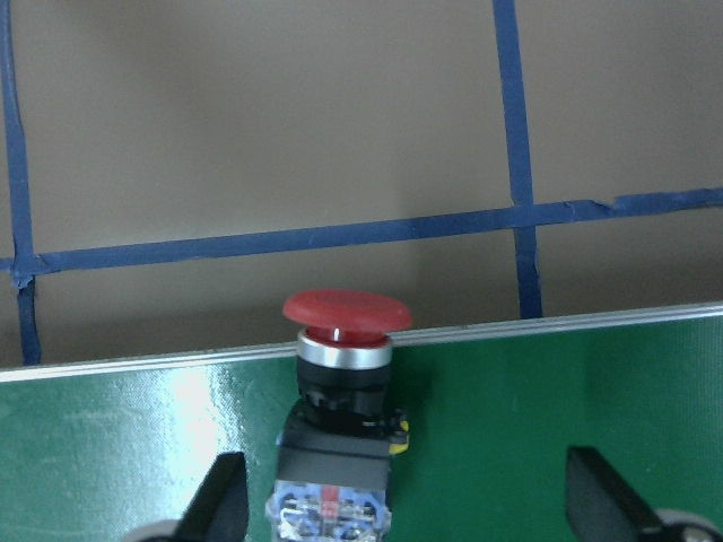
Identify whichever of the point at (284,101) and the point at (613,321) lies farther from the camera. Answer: The point at (284,101)
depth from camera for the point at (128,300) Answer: 257 mm
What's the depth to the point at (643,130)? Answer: 241 mm
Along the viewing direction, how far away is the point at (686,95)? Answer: 240 mm
